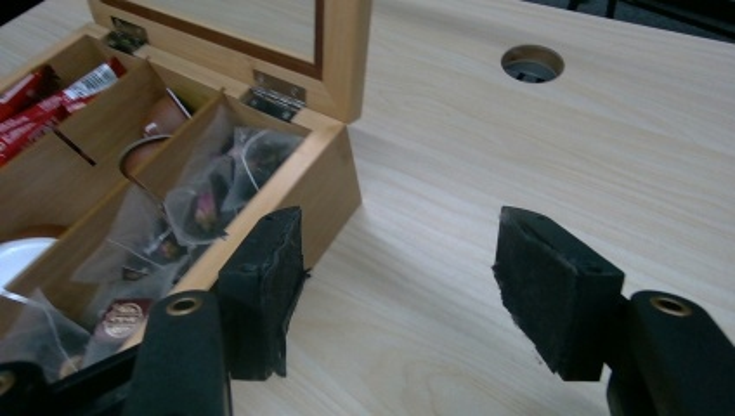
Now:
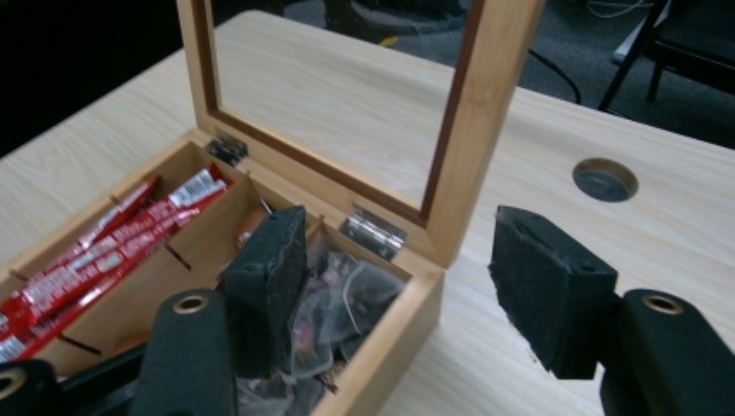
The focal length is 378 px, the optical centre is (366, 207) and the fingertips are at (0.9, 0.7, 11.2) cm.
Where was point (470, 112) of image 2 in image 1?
out of view
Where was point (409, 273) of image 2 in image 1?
[309, 128]
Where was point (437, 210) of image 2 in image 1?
[328, 56]
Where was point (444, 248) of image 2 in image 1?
[342, 101]
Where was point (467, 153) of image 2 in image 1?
out of view
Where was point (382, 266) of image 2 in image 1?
[283, 128]
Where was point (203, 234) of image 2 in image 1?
[104, 126]
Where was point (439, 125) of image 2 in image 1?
out of view
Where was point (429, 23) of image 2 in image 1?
out of view
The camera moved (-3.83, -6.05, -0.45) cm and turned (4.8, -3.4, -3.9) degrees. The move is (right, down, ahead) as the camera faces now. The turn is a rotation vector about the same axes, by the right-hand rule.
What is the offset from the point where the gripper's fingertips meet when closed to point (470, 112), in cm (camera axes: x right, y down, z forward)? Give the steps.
Match in image 1: out of view, so can't triangulate
Estimated depth ≈ 15.8 cm
Right of the camera = (x - centre x) · depth / focal length = (470 - 366) · 15.8 / 378 = 4.3 cm
Down from the camera = (y - centre y) · depth / focal length = (112 - 207) · 15.8 / 378 = -4.0 cm
Offset = (right, down, depth) - fingertips = (4.3, -4.0, 15.8) - (0.9, 0.7, 11.2) = (3.4, -4.7, 4.6) cm
Would the fingertips close on that exact spot? no
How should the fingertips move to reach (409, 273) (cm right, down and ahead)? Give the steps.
Match in image 1: (309, 128)
Lens distortion: small
With the camera's turn undone = (309, 128) rotated by (-4.8, 3.4, 3.9) degrees = (337, 158)
Parallax in y = 158 - 273 = -115 px
Pixels from centre = 158 - 207 = -49 px
Depth = (focal length · move down - pixels from centre · move ahead) / parallax = (378 · (-6.05) - (-49) · (-0.45)) / (-115) = (-2286.9 - 22.05) / (-115) = -2308.95 / (-115) = 20.1 cm
Right of the camera = (x - centre x) · depth / focal length = (409 - 366) · 20.1 / 378 = 2.3 cm
Down from the camera = (y - centre y) · depth / focal length = (273 - 207) · 20.1 / 378 = 3.5 cm
Offset = (right, down, depth) - fingertips = (2.3, 3.5, 20.1) - (0.9, 0.7, 11.2) = (1.4, 2.8, 8.9) cm
Would the fingertips close on that exact spot? no
